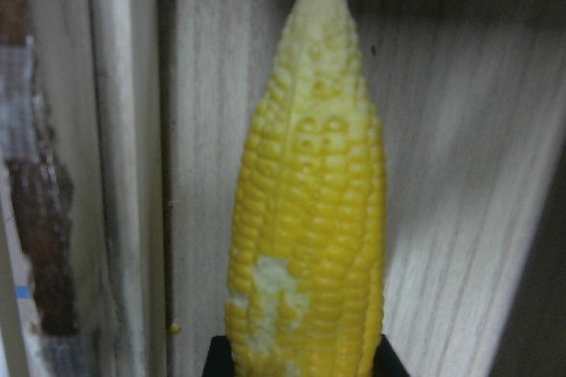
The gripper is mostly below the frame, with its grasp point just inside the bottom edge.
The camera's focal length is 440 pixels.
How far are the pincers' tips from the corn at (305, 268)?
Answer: About 5.8 cm
